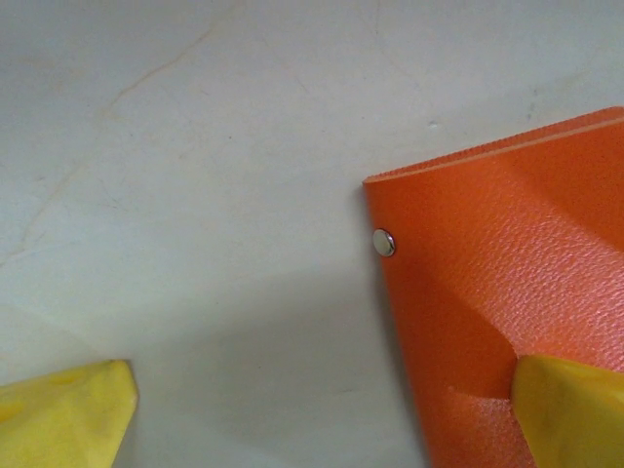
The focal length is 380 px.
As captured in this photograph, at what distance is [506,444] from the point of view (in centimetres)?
9.1

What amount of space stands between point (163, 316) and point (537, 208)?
3.41 inches

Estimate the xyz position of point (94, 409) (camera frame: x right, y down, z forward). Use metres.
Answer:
(-0.047, 0.038, 0.081)

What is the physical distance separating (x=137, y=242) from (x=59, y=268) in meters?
0.02

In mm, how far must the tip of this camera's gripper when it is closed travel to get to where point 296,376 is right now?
7

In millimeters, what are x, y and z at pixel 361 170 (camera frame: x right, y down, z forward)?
(11, -15, 89)

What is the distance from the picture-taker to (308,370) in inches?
3.83

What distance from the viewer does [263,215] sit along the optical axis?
89 mm

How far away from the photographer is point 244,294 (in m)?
0.09

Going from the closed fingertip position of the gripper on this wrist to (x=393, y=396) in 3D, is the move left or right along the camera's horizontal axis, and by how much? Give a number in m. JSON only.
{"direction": "right", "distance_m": 0.020}

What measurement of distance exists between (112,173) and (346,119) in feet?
0.17

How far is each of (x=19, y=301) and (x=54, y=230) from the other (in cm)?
1.9

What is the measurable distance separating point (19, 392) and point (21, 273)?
2.7 centimetres

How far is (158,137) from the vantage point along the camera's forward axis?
8.3 cm

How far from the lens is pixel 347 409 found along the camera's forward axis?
101mm

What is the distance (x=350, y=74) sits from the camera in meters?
0.09

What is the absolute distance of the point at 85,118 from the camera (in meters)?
0.08

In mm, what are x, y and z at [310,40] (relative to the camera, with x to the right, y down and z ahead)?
(0, -42, 82)

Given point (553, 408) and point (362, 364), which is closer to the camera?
point (553, 408)

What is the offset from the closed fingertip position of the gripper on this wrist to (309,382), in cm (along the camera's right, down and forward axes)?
(-0.2, 0.3, 0.5)

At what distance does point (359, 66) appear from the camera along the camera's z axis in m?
0.08

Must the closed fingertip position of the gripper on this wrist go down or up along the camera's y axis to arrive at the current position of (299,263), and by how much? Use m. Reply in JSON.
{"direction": "up", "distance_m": 0.028}

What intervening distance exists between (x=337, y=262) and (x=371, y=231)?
0.036 ft
